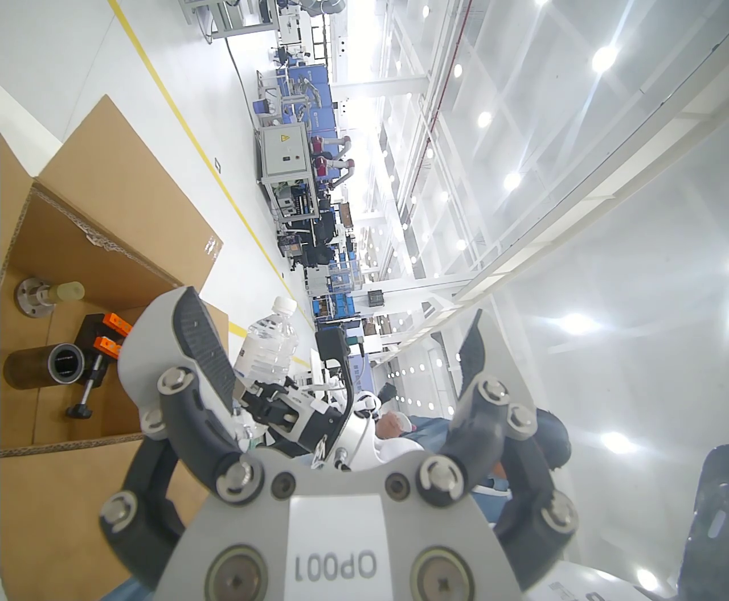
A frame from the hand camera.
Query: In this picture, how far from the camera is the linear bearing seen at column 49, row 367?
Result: 0.32 m.
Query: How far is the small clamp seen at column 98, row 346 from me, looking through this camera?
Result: 0.39 m.
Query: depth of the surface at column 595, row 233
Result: 2.57 m.
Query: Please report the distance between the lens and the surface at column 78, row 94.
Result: 1.10 m.
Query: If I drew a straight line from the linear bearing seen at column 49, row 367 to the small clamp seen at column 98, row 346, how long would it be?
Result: 0.07 m.
